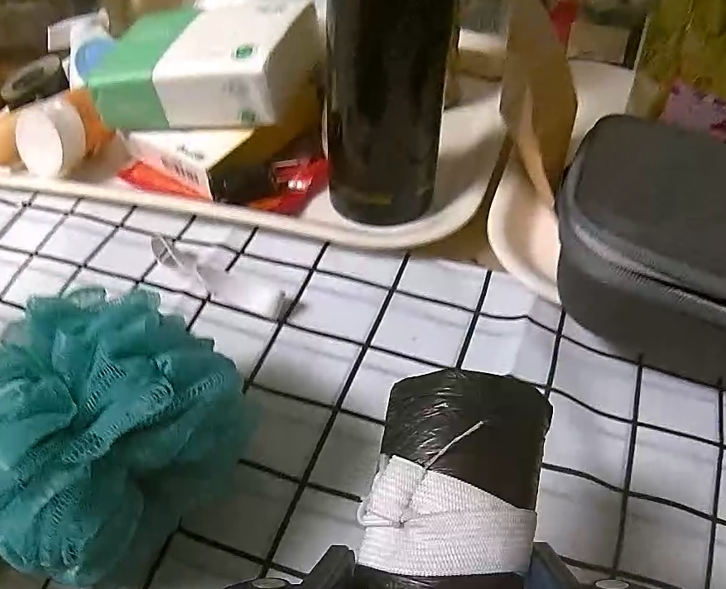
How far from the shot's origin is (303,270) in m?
0.35

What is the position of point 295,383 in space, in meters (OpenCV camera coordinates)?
(-0.033, 0.042, 0.298)

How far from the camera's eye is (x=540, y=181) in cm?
33.6

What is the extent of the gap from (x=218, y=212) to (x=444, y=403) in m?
0.27

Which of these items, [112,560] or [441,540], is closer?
[441,540]

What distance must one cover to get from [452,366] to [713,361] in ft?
0.42

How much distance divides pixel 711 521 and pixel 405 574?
19.7 centimetres

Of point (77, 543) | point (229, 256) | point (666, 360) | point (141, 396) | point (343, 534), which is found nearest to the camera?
point (77, 543)

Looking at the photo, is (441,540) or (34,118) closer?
(441,540)

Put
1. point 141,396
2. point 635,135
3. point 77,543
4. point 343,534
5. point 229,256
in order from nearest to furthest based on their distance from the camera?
point 77,543, point 141,396, point 343,534, point 635,135, point 229,256

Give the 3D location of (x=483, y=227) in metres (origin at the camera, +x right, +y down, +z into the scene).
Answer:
(0.071, -0.041, 0.368)

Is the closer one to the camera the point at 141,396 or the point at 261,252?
the point at 141,396

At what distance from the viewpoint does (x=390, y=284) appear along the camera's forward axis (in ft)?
1.12

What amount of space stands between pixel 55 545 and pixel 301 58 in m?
0.31

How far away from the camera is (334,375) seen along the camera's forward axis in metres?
0.30

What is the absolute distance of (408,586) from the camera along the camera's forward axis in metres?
0.11

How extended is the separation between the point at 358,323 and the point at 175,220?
14.9 cm

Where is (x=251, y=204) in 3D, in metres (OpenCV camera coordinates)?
(-0.070, -0.057, 0.382)

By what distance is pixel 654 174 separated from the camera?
0.948ft

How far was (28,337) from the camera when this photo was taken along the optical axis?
194 millimetres

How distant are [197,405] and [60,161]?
27.6 cm

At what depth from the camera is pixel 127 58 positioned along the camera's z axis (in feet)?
1.23

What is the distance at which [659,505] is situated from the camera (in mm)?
244
